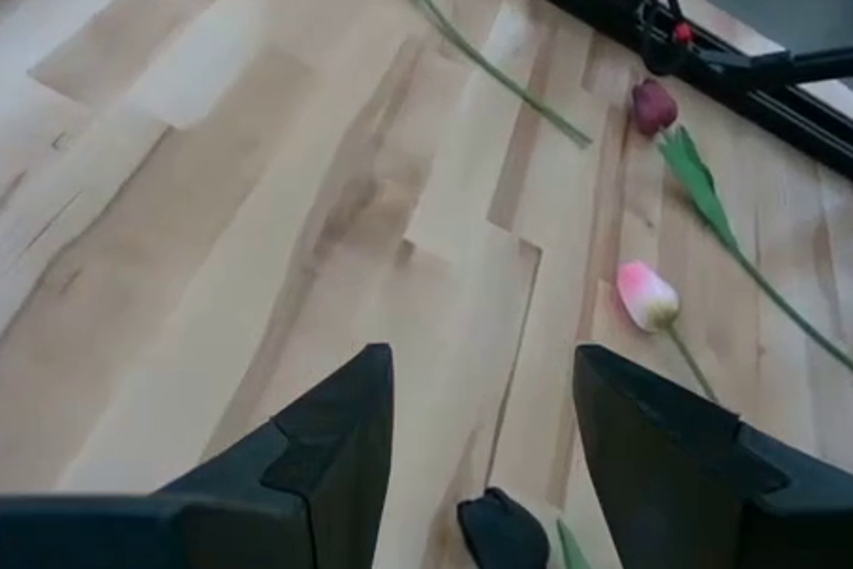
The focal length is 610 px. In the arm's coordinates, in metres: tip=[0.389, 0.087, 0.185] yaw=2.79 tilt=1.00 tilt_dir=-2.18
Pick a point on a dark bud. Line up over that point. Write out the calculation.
Dark bud: at (502, 539)
Spot straight below the gripper: (292, 545)
Error right in the image ≈ 0.085 m
Error up in the image ≈ 0.003 m
Image right, in the arm's axes = (cos(yaw), sin(yaw)) = (cos(2.79), sin(2.79)) = (-0.939, 0.344)
Image up, in the arm's axes = (-sin(yaw), cos(yaw)) = (-0.344, -0.939)
Move = error right · image right + error up · image up = 0.085 · (-0.939, 0.344) + 0.003 · (-0.344, -0.939) = (-0.081, 0.026) m
Target = tip + move = (0.389, 0.087) + (-0.081, 0.026) = (0.308, 0.113) m
Length of the move = √((-0.081)² + 0.026²) = 0.085 m
Already lined up (within 0.02 m)? 0.085 ≥ 0.02, so no
